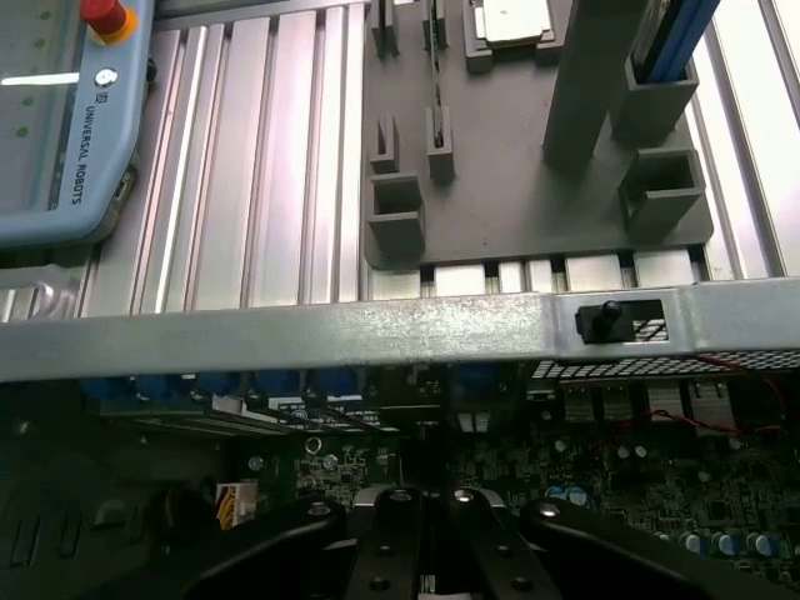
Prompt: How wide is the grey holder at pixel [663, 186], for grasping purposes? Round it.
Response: roughly 5cm

